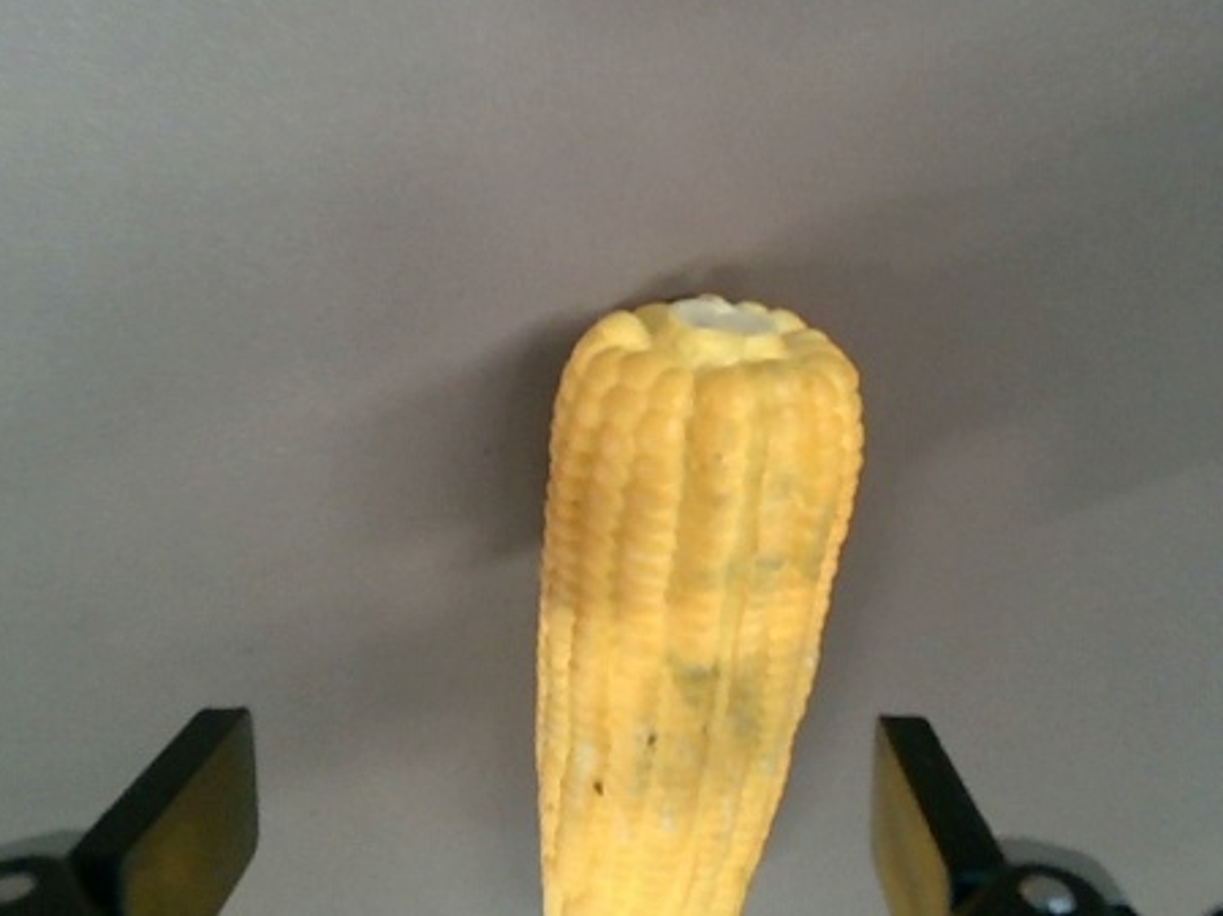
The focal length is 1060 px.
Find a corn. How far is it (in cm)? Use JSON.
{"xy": [705, 419], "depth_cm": 15.8}
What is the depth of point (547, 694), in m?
0.192
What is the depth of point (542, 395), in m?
0.199
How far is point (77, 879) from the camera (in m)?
0.112
